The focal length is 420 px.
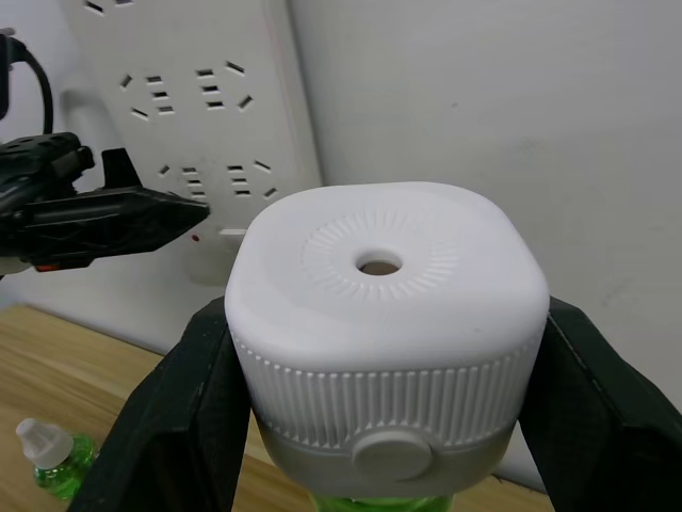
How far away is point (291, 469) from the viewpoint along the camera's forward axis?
7.6 centimetres

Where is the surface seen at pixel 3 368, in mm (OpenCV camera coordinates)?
(-399, 135, 487)

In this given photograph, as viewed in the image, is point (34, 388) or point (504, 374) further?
point (34, 388)

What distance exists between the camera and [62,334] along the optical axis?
20.31 inches

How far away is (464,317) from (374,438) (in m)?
0.02

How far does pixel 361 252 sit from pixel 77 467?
38.4cm

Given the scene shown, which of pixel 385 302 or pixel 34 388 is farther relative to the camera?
pixel 34 388

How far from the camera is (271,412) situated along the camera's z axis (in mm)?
69

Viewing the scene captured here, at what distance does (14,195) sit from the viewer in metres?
0.17

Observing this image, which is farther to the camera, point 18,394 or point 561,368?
point 18,394

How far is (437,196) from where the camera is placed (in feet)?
0.31

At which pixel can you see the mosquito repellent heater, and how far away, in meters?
[383,321], 0.063 meters

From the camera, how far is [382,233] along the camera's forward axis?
0.09m

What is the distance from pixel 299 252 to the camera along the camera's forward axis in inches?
3.11

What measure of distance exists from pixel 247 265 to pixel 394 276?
2.7cm

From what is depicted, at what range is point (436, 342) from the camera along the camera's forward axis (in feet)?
0.20

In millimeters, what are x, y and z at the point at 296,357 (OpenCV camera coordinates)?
(-6, 15, 62)
